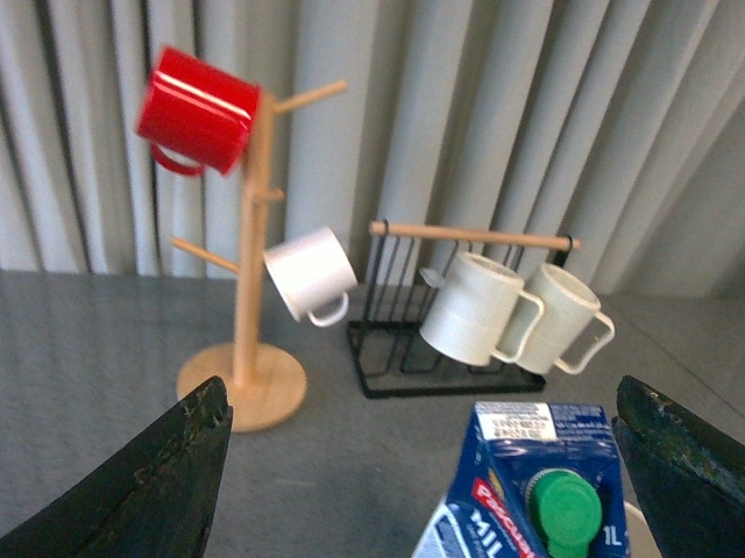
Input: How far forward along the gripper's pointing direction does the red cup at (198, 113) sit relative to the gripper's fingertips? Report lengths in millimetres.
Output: About 240 millimetres along the axis.
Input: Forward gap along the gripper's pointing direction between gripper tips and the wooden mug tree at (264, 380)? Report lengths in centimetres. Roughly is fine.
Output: 28 centimetres in the pointing direction.
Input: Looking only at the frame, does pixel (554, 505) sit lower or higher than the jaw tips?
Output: In the frame, pixel (554, 505) appears lower than the jaw tips.
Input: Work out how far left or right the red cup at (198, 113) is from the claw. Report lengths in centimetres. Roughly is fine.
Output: Just about 12 centimetres to the left.
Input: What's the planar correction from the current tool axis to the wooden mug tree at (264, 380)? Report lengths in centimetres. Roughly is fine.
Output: Shift 12 centimetres to the left and 25 centimetres down.
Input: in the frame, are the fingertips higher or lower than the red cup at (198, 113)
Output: The fingertips are lower in the frame.
